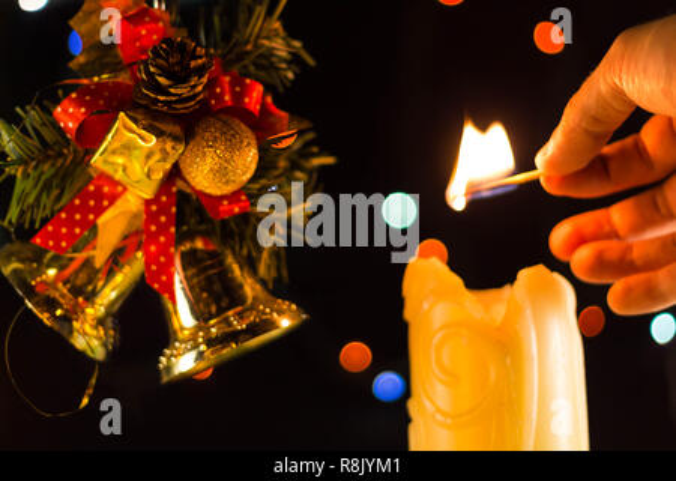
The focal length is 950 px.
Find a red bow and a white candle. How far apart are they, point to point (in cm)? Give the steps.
Red bow: pixel (161, 208), depth ~ 40.7 cm
White candle: pixel (493, 363), depth ~ 39.4 cm
Gap across the image ~ 15.4 cm
Depth gap = 40.7 - 39.4 = 1.3 cm
Total distance = sqrt(gap across the image**2 + depth gap**2) = sqrt(15.4**2 + 1.3**2) = 15.5 cm
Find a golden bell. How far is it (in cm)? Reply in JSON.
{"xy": [218, 311], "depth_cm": 41.4}
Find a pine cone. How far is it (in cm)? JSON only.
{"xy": [173, 77], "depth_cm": 38.2}
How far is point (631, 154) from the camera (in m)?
0.484
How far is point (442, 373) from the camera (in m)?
0.397
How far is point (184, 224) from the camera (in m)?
0.438
